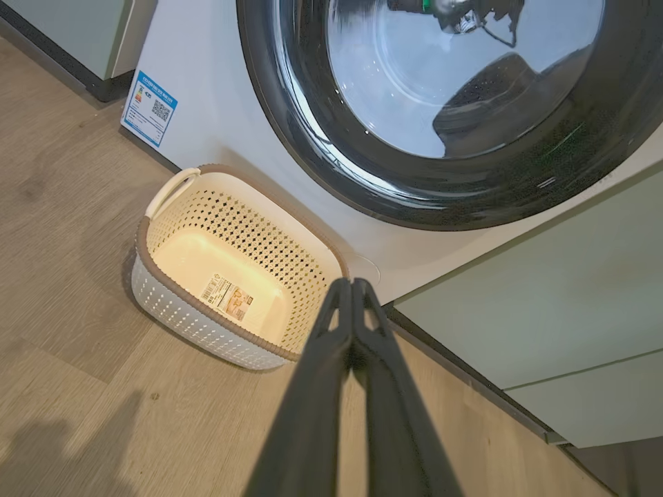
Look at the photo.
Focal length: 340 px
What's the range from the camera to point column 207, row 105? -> Roughly 508 millimetres.
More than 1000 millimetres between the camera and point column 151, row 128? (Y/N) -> N.
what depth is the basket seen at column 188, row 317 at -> Roughly 434 millimetres.
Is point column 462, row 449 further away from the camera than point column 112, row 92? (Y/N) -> Y.
